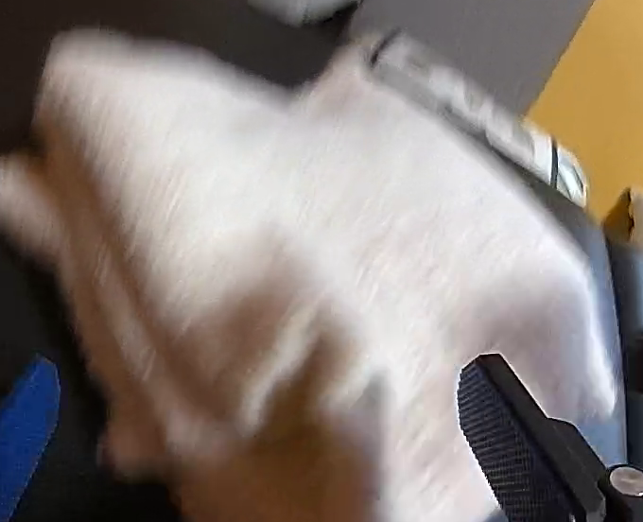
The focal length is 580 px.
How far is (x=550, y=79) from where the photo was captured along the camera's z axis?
99.9 cm

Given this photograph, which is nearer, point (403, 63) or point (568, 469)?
point (568, 469)

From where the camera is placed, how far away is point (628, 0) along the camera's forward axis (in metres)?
0.912

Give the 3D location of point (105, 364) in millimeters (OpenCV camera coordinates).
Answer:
(-62, 31, 159)

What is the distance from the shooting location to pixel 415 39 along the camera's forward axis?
3.383 ft

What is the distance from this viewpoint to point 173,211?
155mm

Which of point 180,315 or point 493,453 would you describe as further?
point 180,315

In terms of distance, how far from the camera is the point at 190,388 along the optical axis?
0.466 ft

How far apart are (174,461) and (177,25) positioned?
0.374 metres

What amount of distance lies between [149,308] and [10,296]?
83 millimetres

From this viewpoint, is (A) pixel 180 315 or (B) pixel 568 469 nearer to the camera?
(B) pixel 568 469

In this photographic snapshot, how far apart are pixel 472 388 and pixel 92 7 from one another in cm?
40.1

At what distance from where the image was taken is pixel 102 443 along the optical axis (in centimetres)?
17.2

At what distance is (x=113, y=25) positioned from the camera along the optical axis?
0.378 m

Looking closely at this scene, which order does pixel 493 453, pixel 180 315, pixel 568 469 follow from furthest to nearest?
pixel 180 315 > pixel 493 453 > pixel 568 469

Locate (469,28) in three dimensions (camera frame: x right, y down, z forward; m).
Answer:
(0.284, -0.423, 1.002)

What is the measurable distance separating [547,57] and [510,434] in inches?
41.30

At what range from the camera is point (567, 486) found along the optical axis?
7.8 centimetres

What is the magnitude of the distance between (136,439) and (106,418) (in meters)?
0.033

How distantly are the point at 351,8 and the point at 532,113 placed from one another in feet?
1.305

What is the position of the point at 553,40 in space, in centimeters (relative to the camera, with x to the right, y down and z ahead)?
(44.2, -39.5, 96.9)

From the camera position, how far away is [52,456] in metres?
0.161

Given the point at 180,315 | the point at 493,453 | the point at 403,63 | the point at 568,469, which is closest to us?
the point at 568,469
